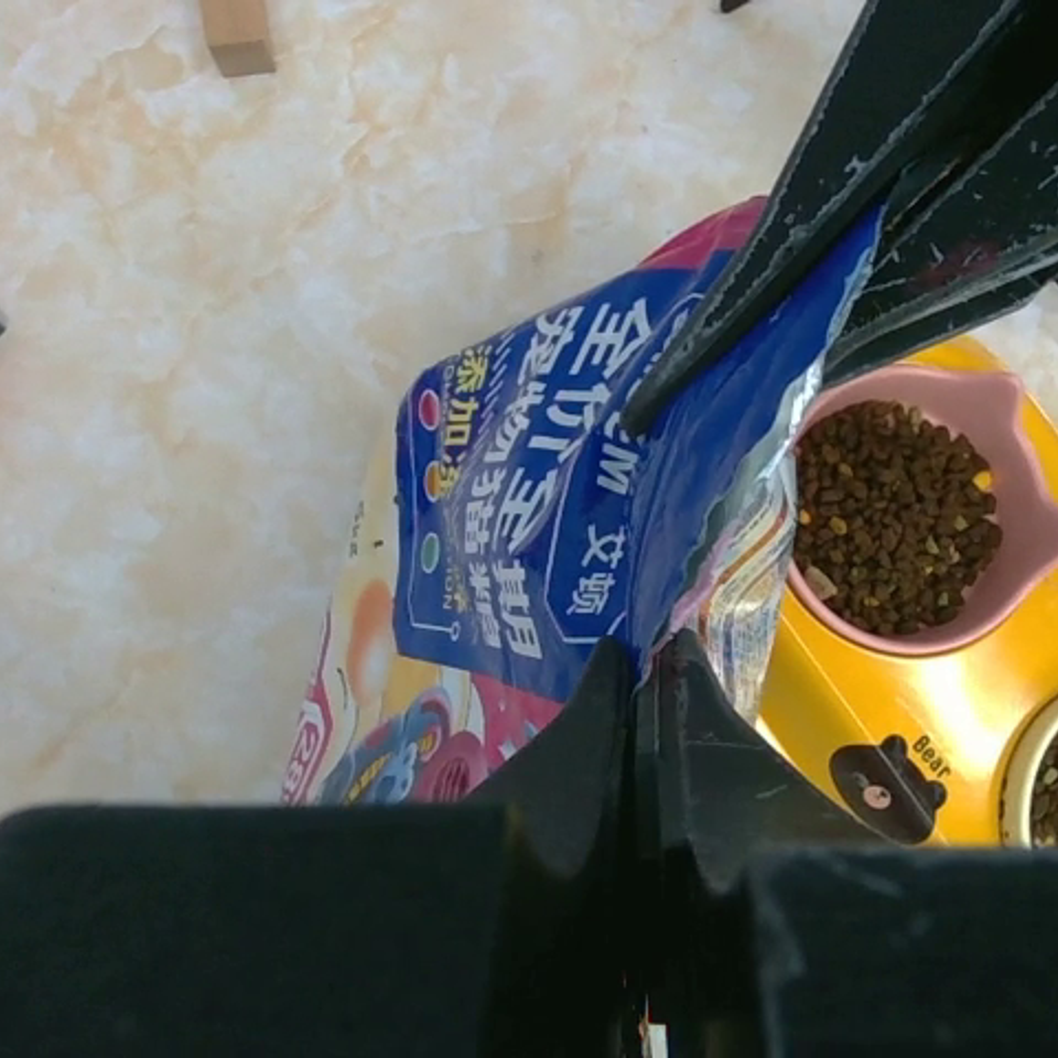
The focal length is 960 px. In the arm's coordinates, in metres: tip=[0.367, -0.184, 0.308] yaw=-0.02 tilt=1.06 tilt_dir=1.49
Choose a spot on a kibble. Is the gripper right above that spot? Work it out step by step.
Kibble: at (898, 530)
Going straight down, the gripper lands at: (586, 693)
Error right in the image ≈ 0.136 m
Error up in the image ≈ 0.071 m
Image right, in the arm's axes = (cos(yaw), sin(yaw)) = (cos(-0.02), sin(-0.02)) = (1.000, -0.020)
Image up, in the arm's axes = (-sin(yaw), cos(yaw)) = (0.020, 1.000)
Move = error right × image right + error up × image up = 0.136 × (1.000, -0.020) + 0.071 × (0.020, 1.000) = (0.137, 0.068) m
Target = tip + move = (0.367, -0.184) + (0.137, 0.068) = (0.504, -0.116) m
Distance to move = √(0.137² + 0.068²) = 0.153 m
Lined up (within 0.02 m)? 0.153 ≥ 0.02, so no
